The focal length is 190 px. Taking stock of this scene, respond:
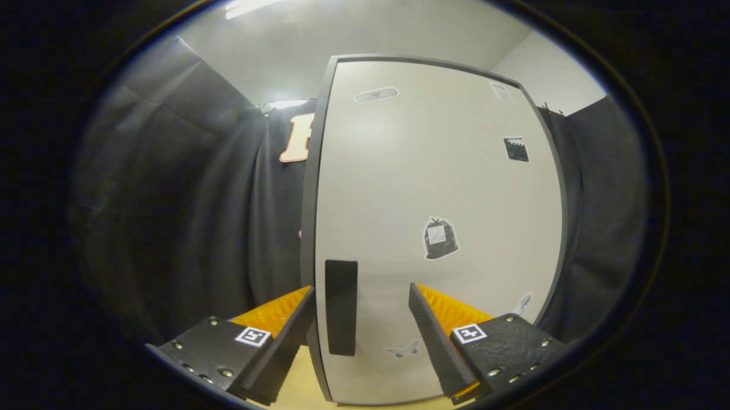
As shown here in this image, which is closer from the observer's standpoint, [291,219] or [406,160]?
[406,160]

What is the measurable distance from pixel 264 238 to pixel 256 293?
31.6 centimetres

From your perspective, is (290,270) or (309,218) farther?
(290,270)

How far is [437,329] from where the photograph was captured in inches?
2.94

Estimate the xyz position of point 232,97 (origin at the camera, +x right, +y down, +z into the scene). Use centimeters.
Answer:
(-63.2, -60.1, 61.5)

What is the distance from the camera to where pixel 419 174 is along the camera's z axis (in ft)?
0.66

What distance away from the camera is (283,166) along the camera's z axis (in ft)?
2.79

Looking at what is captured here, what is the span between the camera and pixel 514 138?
195mm

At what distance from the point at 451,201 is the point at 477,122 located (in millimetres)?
135

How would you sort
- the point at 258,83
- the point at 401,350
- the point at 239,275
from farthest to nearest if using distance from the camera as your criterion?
the point at 258,83 > the point at 239,275 > the point at 401,350

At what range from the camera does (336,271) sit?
196 millimetres

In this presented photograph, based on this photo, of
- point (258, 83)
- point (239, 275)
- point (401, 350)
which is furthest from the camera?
point (258, 83)

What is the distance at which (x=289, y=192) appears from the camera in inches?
32.36

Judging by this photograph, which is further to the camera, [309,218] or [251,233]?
[251,233]

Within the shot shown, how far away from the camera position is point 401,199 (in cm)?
20.0

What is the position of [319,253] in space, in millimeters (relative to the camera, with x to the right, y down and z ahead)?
(-50, 61, 201)

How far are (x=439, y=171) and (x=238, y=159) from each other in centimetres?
88.5

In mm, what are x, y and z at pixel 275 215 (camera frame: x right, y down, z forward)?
(-398, 53, 804)

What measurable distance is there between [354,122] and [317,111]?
0.191 feet

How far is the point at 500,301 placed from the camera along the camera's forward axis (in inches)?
6.61

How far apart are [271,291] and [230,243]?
310mm

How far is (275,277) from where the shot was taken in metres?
0.74

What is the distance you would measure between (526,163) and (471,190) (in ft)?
0.37
